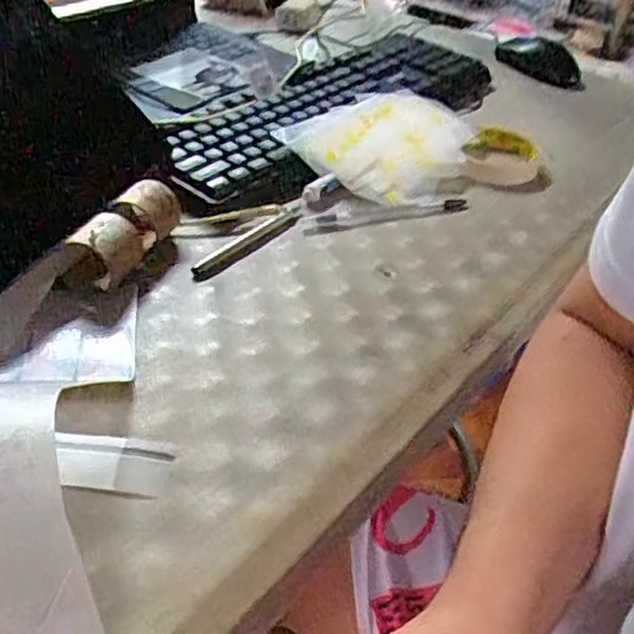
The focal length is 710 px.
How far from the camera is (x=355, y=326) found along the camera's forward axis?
1.583 ft

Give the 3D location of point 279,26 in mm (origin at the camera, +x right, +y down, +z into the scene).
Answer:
(-51, -390, 967)

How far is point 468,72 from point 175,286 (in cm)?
50.3

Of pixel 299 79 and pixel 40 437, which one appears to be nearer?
pixel 40 437

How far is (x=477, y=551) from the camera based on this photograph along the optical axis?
27.9 cm

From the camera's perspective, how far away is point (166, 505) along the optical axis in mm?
347

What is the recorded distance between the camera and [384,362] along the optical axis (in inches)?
17.87

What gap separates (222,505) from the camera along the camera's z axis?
0.35 m

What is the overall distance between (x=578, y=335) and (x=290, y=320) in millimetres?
193

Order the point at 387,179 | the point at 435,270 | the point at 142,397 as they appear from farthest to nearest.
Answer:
1. the point at 387,179
2. the point at 435,270
3. the point at 142,397

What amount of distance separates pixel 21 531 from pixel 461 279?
1.236ft

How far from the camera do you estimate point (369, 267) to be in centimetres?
54.3

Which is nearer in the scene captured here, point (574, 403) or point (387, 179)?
point (574, 403)

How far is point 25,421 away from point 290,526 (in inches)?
5.32

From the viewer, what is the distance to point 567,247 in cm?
58.4

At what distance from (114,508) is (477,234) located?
38.3cm

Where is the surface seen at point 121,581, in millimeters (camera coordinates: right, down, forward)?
(-87, 118, 308)

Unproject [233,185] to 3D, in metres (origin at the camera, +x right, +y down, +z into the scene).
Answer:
(-0.070, -0.110, 0.600)

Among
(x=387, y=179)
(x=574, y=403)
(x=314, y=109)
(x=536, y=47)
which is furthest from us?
(x=536, y=47)

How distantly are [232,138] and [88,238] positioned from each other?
0.22 metres

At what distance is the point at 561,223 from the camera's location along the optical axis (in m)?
0.62

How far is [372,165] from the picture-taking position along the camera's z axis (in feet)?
2.13

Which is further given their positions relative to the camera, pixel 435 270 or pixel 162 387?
pixel 435 270
